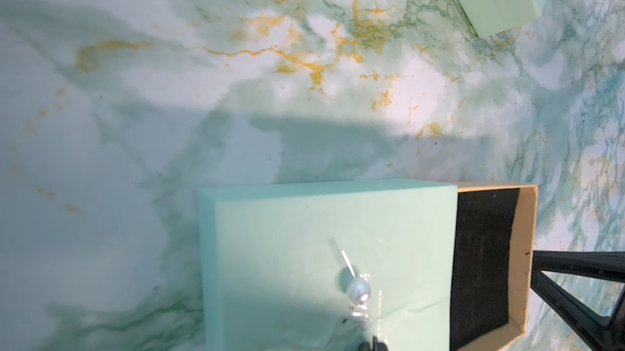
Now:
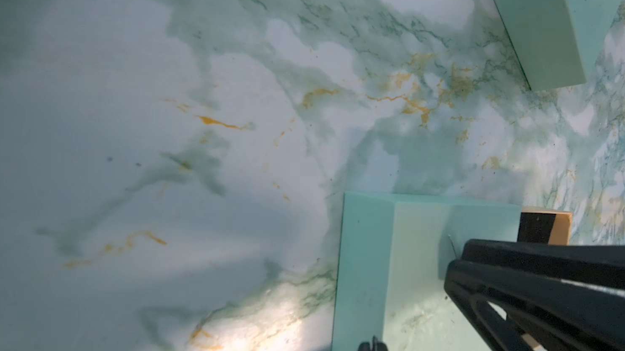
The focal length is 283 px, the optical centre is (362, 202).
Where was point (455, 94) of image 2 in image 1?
[364, 44]
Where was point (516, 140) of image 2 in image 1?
[463, 100]
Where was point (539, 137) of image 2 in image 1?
[495, 95]
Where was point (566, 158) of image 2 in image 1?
[533, 118]
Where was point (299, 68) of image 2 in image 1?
[59, 8]
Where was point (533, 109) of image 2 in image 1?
[484, 61]
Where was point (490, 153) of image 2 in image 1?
[427, 119]
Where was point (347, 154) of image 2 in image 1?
[185, 136]
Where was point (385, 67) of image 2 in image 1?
[234, 7]
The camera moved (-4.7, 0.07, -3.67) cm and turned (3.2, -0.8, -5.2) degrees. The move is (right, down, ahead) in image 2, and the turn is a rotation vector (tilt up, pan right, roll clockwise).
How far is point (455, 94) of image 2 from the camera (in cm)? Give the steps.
Match in image 1: (364, 44)
Lens distortion: small, but non-square pixels can throw off triangulation
Estimated depth ≈ 16.7 cm
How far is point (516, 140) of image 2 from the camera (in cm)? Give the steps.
Match in image 1: (463, 100)
Lens distortion: small, but non-square pixels can throw off triangulation
Estimated depth ≈ 21.1 cm
